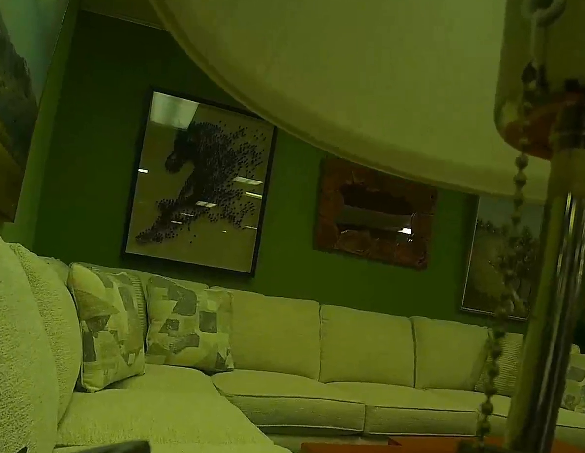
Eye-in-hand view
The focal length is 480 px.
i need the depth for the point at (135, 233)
Approximately 2.52 m.
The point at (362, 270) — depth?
Approximately 2.96 m.
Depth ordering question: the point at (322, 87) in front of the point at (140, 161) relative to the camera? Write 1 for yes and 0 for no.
1
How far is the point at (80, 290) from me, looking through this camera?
Approximately 1.54 m.
